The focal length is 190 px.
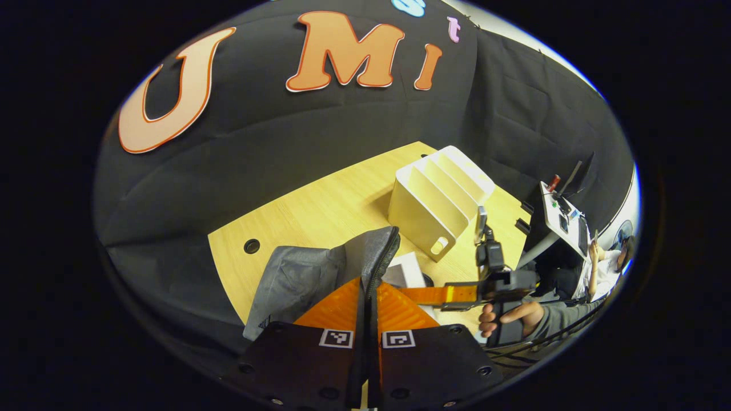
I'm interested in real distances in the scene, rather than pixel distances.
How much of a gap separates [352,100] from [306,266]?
577mm

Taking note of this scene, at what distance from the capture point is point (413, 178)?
510 millimetres

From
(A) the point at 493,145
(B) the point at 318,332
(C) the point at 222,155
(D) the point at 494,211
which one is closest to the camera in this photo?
(B) the point at 318,332

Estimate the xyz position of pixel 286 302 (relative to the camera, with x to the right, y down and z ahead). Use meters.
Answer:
(-0.182, 0.246, 0.345)

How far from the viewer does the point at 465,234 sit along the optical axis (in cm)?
56.8

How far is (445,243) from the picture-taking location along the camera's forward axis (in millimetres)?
485

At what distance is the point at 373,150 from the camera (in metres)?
0.794

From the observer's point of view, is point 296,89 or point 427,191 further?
point 427,191

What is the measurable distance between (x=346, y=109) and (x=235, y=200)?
0.490m

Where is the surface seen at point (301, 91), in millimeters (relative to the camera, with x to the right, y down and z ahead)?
(-164, -347, 361)

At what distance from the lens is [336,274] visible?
0.416m

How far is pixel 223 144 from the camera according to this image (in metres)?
0.324

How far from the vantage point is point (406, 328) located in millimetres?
73

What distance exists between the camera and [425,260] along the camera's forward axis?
0.495 m

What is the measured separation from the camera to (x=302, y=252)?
44.4 centimetres

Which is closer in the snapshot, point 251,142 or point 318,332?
point 318,332

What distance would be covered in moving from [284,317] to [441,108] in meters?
1.262

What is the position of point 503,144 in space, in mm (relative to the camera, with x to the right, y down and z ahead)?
(961, -511, 925)

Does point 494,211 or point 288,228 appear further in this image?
point 494,211

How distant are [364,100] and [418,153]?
1.647 ft

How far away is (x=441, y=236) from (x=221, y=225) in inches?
27.13

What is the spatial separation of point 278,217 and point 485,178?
746mm

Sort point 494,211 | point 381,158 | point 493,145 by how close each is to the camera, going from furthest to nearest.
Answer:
point 493,145
point 381,158
point 494,211
